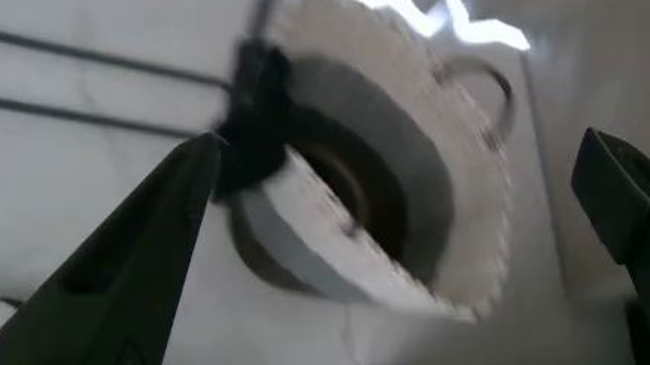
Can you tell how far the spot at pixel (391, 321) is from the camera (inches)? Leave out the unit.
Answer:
41.8
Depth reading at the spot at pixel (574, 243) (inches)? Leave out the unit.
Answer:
47.6
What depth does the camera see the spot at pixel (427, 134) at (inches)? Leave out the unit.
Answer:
34.1
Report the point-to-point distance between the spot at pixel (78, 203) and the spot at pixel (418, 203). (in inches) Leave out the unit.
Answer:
25.4
